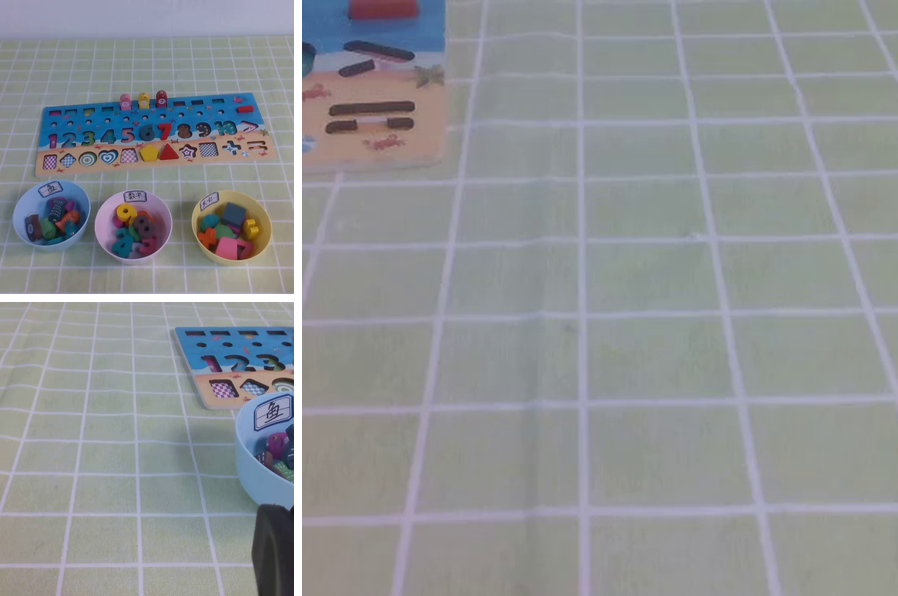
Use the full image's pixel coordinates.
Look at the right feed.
### Camera-wise, the spot at pixel (x=800, y=251) or the spot at pixel (x=501, y=492), which is closer?
[A] the spot at pixel (x=800, y=251)
[B] the spot at pixel (x=501, y=492)
B

### Am I right that the spot at pixel (x=352, y=14) is closer to the camera than the spot at pixel (x=517, y=226), or not?
[A] No
[B] Yes
A

### Next, the distance between the spot at pixel (x=501, y=492) and the spot at pixel (x=352, y=14).
[A] 15.6 centimetres
[B] 30.4 centimetres
B

